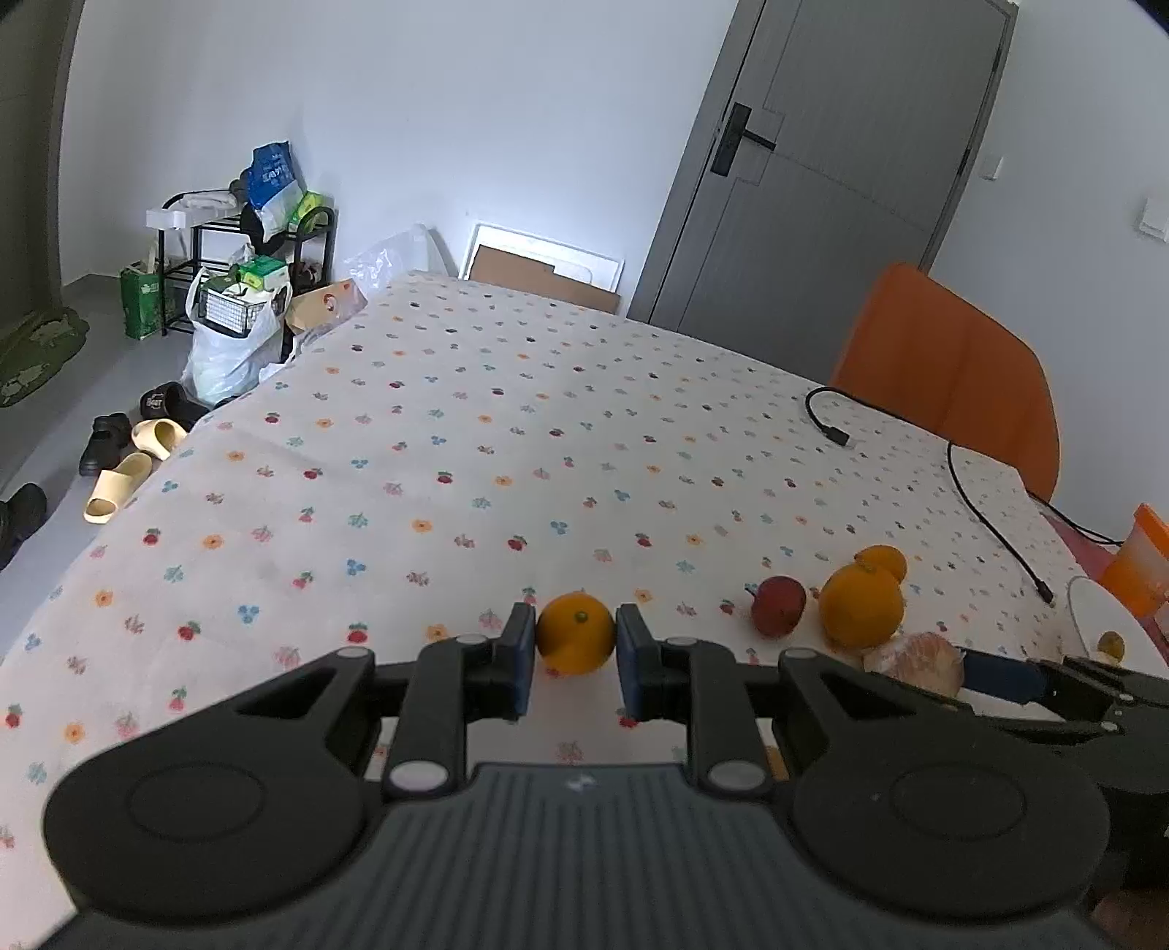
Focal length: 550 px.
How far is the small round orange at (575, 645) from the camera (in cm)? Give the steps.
True size ≈ 2.2 cm
Edge pixels: (575, 592), (575, 674)
Size in pixels = 674 - 592 = 82 px
Depth = focal length * true size / size in pixels = 550 * 2.2 / 82 = 14.8 cm
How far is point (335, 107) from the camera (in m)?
1.255
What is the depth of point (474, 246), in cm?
151.4
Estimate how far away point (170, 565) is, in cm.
14.8
